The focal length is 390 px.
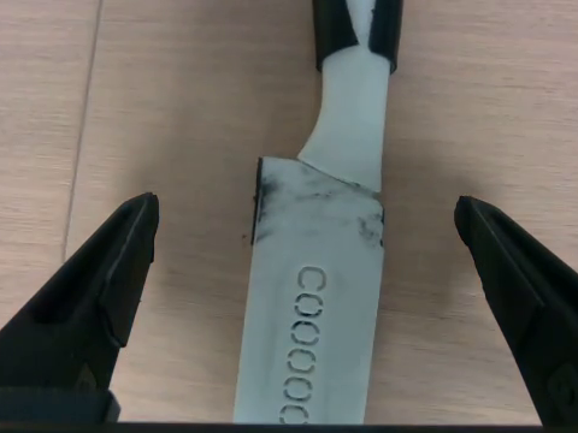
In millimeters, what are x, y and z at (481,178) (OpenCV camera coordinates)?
(65, -13, 135)

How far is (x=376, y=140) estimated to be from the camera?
13.1cm

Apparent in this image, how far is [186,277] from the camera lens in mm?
138

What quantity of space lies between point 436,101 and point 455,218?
41 millimetres

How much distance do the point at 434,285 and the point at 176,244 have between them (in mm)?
90

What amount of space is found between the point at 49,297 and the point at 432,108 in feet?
0.414

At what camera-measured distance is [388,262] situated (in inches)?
5.30

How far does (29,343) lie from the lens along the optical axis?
69 mm

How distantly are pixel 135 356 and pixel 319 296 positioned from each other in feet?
0.236

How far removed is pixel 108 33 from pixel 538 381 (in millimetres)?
172

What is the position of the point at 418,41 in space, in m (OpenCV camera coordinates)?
(0.046, -0.062, 0.139)

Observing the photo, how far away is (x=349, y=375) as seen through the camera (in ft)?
0.392

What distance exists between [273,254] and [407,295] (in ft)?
0.161

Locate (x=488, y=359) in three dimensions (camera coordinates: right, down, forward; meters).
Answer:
(0.066, 0.048, 0.132)

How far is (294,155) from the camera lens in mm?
138

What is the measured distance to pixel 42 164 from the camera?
0.140 m

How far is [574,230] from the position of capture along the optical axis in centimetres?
13.4

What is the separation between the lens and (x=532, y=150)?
0.134 metres
